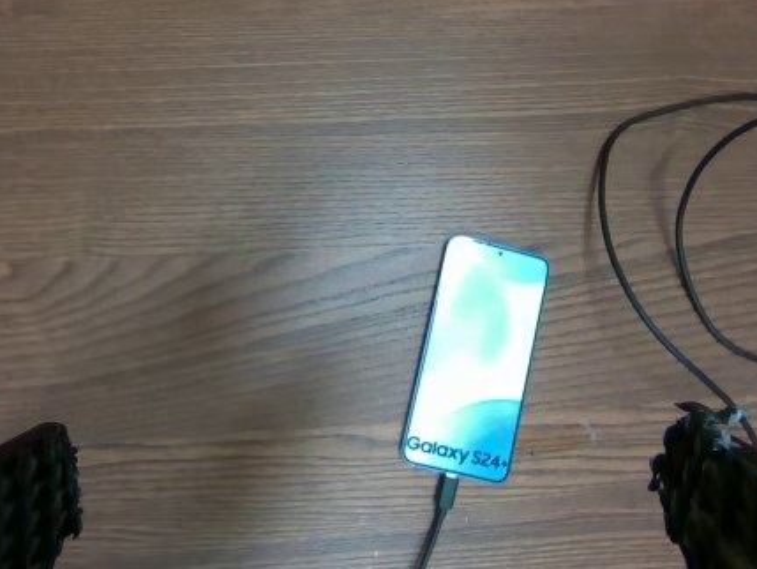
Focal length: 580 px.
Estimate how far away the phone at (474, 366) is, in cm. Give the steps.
True size ≈ 15.7 cm
Edge pixels: (452, 472), (501, 246)
Size in pixels = √((501 - 452)² + (472 - 246)²) = 231 px
Depth = focal length · true size / size in pixels = 580 · 15.7 / 231 = 39.4 cm
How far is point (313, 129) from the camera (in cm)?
40.8
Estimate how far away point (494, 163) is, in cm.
41.8
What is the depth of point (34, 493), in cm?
7.1
